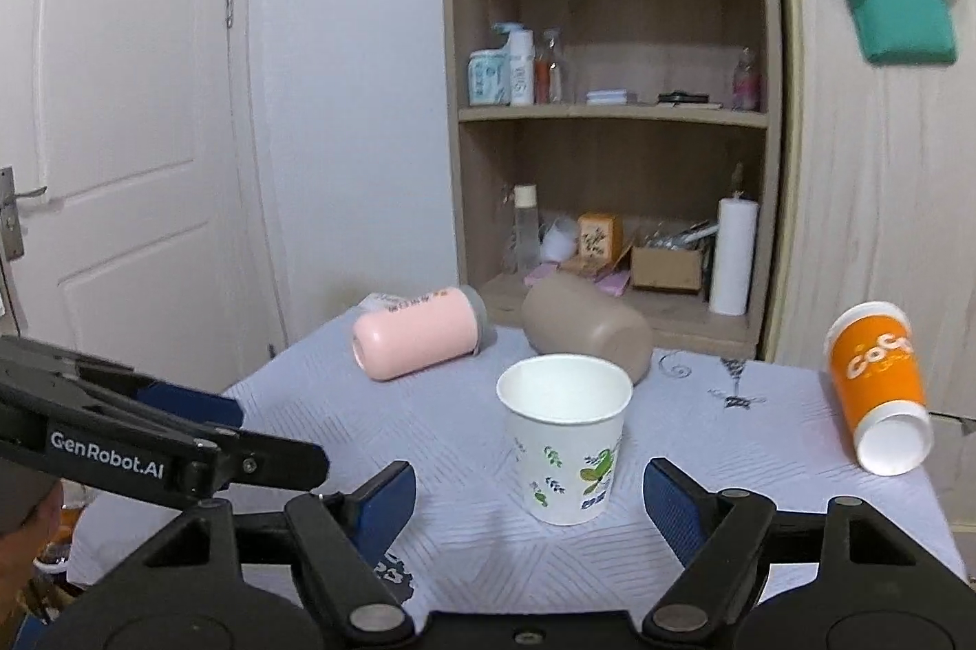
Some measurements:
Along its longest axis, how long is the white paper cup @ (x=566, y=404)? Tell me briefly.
That's around 3.9 inches.
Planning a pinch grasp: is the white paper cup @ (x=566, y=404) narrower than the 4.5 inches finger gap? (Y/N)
Y
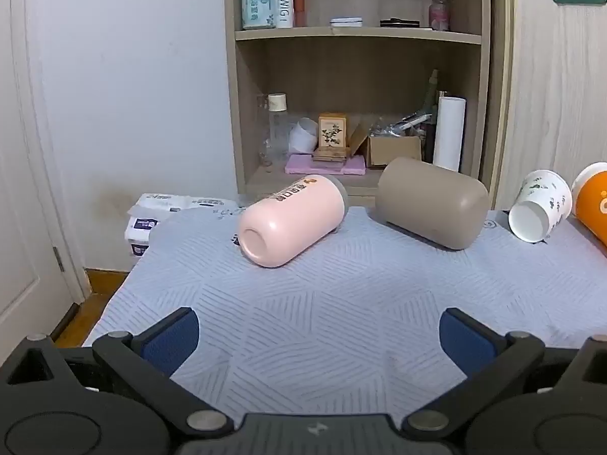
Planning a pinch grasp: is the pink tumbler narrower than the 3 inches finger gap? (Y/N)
Y
